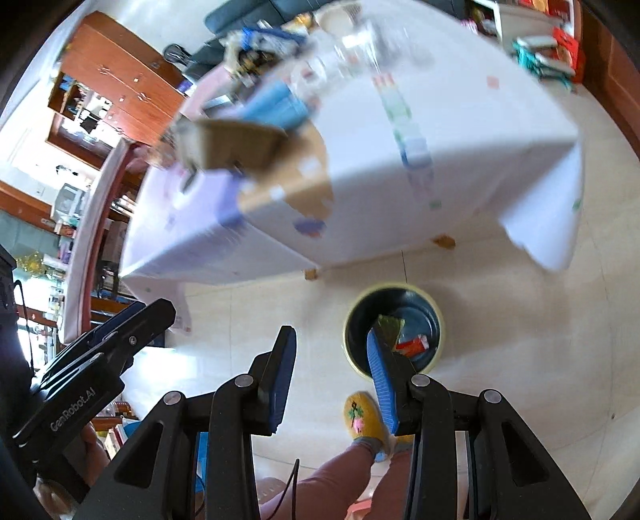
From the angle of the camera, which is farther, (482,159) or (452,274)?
(452,274)

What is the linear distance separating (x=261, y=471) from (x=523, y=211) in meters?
1.280

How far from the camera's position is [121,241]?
141.9 cm

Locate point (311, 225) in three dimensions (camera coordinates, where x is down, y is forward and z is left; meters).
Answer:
(-0.044, 0.236, 0.019)

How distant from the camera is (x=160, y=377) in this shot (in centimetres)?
123.5

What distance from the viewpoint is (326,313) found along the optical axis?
0.885 m

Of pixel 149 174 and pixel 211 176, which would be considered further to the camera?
pixel 149 174

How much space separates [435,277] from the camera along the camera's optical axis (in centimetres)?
76.1

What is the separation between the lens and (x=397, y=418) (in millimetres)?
65

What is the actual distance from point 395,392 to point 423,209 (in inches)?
7.29

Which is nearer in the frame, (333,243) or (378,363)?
(378,363)

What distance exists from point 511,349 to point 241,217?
32.12 inches

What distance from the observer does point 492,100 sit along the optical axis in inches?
5.58

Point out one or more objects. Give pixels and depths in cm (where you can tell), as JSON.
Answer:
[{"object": "green wrapper", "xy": [390, 325], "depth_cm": 68.2}, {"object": "bin", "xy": [423, 315]}, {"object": "red wrapper", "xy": [414, 345], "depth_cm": 64.2}]

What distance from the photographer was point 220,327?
1083 mm

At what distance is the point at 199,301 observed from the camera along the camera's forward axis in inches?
46.98

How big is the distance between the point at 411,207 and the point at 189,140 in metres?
0.209

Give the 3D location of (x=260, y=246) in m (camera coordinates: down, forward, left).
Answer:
(-0.028, 0.270, 0.080)
